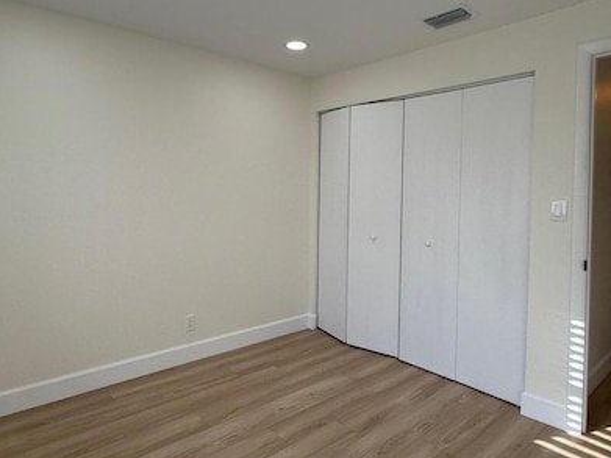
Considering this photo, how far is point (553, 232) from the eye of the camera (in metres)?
2.43

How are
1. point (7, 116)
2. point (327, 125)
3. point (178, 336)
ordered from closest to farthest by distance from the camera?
1. point (7, 116)
2. point (178, 336)
3. point (327, 125)

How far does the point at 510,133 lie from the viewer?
2.63 m

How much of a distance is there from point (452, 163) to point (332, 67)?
56.2 inches

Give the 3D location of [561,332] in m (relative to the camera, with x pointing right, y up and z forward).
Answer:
(1.50, -0.59, 2.44)

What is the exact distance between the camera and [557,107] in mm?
2358

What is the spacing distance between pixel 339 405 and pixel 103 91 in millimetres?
2601

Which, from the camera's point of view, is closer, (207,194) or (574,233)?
(574,233)

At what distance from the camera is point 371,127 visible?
3444mm

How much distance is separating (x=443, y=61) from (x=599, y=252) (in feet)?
5.94

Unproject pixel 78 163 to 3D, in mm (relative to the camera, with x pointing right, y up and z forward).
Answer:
(-1492, 442, 2581)

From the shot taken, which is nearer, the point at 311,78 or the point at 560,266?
the point at 560,266

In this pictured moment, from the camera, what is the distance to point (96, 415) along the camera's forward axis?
252cm

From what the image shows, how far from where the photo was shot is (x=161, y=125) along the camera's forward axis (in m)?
2.93

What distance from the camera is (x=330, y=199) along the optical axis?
3895mm

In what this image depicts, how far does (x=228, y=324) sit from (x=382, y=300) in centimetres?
133

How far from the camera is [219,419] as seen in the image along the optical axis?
2.50 meters

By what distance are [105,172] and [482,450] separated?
283 cm

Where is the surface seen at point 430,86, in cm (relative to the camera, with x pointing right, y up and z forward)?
(94, 109, 298)

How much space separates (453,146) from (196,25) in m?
2.00

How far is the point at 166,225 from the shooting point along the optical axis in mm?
3036

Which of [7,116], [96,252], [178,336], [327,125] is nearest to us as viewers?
[7,116]

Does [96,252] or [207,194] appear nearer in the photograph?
[96,252]
